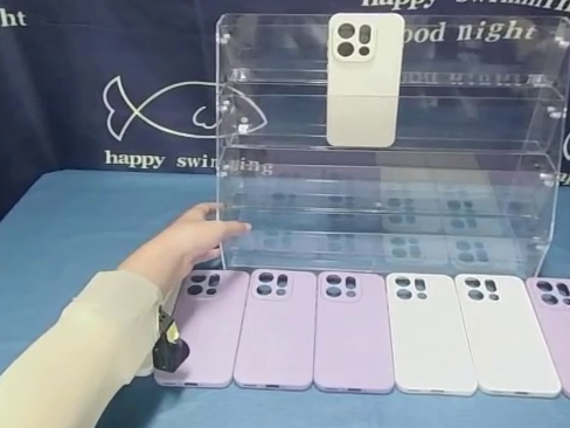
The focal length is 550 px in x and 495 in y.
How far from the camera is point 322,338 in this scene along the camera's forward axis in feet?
1.851

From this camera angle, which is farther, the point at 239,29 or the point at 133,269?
the point at 239,29

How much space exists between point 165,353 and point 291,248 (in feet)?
0.727

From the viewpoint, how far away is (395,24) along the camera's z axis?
53.1 centimetres

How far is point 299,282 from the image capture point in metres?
0.626

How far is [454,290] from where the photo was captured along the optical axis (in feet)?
1.993

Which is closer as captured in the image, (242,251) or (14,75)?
(242,251)

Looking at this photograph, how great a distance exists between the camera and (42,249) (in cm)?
70.6

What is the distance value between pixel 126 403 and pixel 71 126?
1.531 feet

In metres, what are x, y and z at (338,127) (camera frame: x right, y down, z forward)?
(0.059, -0.104, 0.589)

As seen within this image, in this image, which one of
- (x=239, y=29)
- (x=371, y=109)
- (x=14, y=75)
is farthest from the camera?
(x=239, y=29)

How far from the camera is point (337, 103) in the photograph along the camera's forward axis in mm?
577

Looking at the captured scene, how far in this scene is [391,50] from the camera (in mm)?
541

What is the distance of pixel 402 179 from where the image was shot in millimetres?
765

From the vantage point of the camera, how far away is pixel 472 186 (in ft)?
2.450

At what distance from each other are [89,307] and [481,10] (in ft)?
1.775

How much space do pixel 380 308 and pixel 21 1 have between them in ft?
1.976

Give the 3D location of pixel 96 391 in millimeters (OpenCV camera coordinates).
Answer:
(-136, 142, 414)

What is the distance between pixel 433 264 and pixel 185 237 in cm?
29.0

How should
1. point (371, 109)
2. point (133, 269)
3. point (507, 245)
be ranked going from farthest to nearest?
point (507, 245)
point (371, 109)
point (133, 269)

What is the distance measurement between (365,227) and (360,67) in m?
0.235

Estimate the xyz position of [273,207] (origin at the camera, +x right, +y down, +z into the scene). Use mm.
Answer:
(-15, -10, 723)
